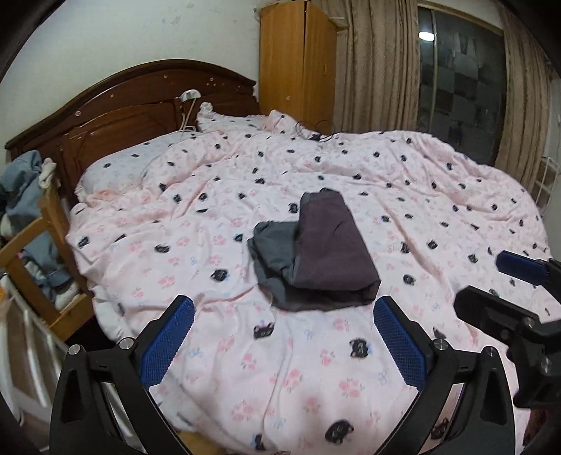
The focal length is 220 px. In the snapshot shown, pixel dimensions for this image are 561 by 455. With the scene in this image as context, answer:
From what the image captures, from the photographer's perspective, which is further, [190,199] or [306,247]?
[190,199]

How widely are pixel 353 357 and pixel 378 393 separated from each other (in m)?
0.06

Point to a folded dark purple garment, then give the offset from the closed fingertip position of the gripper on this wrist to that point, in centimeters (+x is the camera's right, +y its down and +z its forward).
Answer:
[333, 245], offset (8.0, -2.2, 19.5)

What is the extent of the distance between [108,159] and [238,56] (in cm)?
125.1

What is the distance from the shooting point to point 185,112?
102.5 cm

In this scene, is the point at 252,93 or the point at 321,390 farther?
the point at 252,93

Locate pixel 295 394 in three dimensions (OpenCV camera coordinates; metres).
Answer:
(0.015, 0.178, 0.198)

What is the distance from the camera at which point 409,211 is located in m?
0.56

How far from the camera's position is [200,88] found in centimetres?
106.0

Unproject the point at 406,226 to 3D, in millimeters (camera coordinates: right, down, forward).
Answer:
(325, -27, 494)

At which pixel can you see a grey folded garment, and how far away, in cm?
[272, 245], 35.2 cm

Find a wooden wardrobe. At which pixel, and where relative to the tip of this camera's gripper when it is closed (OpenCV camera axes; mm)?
(298, 60), offset (124, -1343, 1056)

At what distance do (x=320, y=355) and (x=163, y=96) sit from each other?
4.425ft

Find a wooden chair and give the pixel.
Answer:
(39, 252)

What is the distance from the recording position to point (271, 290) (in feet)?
0.99

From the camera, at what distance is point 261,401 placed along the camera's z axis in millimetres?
191

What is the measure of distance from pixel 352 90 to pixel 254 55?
0.96 metres

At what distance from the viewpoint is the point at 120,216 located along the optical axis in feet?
1.31

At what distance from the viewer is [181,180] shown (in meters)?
0.63

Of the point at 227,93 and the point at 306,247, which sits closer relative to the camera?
the point at 306,247

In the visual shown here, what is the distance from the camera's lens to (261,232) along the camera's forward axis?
387 mm

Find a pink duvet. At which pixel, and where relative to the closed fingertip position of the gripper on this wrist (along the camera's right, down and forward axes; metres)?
(217, 217), offset (-0.149, -0.081, 0.357)

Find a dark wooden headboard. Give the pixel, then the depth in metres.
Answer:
[123,112], 0.723 metres
